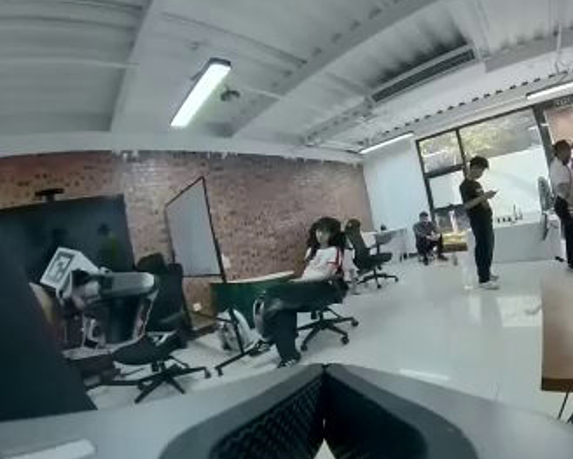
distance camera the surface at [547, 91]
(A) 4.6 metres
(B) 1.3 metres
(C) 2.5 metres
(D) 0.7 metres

(C)

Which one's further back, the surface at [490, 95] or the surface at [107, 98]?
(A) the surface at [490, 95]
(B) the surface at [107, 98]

(A)

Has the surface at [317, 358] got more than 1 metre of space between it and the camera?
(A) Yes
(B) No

(A)

